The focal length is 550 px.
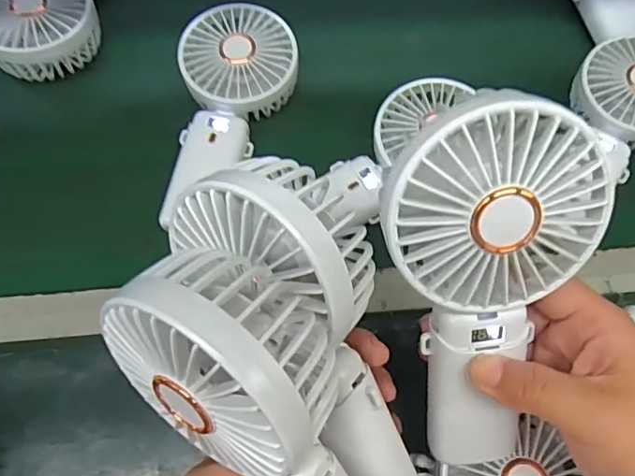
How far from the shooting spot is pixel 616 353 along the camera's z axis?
22.9 centimetres

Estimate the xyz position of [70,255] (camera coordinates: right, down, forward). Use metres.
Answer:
(-0.217, 0.016, 0.488)

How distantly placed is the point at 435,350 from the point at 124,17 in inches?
15.79

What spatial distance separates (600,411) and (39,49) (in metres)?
0.427

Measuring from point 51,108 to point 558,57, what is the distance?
0.427 m

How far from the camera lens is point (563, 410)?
0.725 ft

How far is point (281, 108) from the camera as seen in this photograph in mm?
432

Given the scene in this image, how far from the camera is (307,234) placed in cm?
19.6

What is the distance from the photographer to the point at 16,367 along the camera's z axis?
35.3 cm

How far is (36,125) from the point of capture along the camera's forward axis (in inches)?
17.94

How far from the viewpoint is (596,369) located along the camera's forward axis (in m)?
0.234

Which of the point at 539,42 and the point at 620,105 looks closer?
the point at 620,105

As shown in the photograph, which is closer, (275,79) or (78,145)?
(275,79)

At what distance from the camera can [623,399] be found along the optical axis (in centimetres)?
21.7

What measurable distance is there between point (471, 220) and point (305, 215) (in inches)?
2.50

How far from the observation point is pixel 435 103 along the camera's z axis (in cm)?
40.1

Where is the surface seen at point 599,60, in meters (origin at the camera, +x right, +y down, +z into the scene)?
(0.216, -0.136, 0.414)

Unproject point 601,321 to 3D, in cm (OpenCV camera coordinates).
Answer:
(12.3, 3.6, 23.5)

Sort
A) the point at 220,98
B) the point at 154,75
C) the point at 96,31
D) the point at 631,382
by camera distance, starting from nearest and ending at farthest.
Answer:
1. the point at 631,382
2. the point at 220,98
3. the point at 96,31
4. the point at 154,75

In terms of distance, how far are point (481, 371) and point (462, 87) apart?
233 millimetres

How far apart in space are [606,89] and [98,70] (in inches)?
16.16

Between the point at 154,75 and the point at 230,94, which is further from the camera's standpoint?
the point at 154,75

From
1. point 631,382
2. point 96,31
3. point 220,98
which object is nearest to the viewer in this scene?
point 631,382
